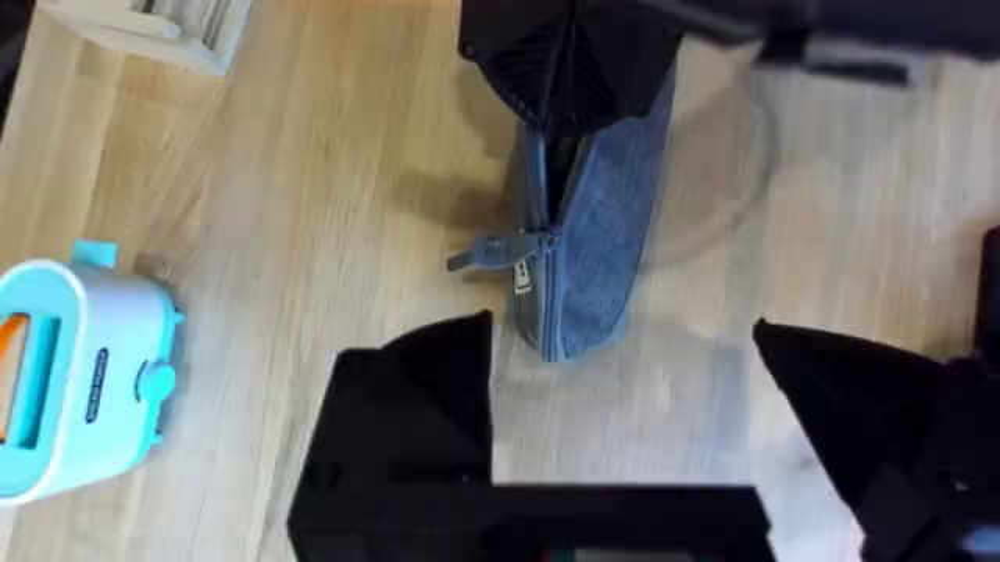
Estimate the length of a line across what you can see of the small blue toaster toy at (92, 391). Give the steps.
Actual span ~ 14.6 cm
Edge pixels: (92, 242), (92, 483)
Apparent span = 483 - 242 = 241 px
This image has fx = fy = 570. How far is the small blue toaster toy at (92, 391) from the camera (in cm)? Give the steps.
Distance = focal length * actual span / apparent span = 570 * 14.6 / 241 = 34.5 cm
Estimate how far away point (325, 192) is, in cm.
40.7
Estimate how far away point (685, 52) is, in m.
0.390
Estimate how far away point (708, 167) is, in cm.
38.0
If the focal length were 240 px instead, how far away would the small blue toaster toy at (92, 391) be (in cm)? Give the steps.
Distance = focal length * actual span / apparent span = 240 * 14.6 / 241 = 14.5 cm
